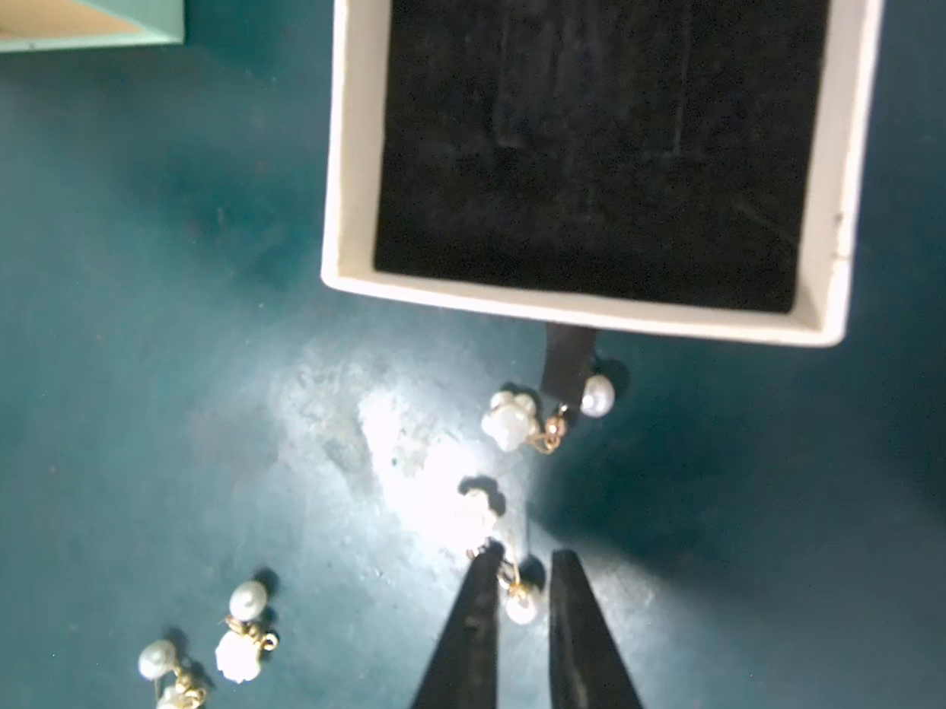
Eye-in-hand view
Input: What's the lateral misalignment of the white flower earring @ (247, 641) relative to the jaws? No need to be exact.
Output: 0.07 metres left
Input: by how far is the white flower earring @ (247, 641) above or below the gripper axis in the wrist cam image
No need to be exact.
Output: 0.04 metres down
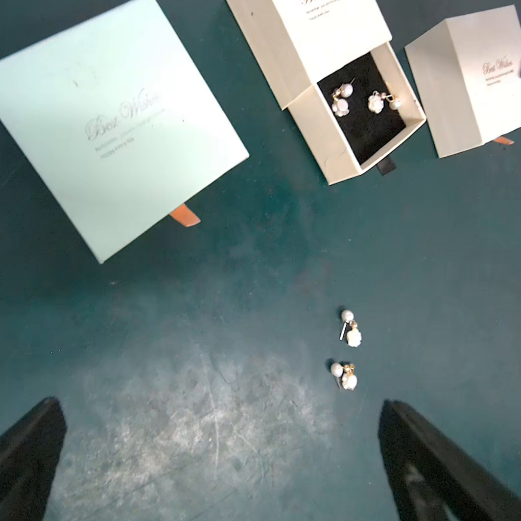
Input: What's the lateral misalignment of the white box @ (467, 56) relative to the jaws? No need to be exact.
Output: 0.18 metres right
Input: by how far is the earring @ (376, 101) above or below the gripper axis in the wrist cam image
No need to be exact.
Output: 0.06 metres up
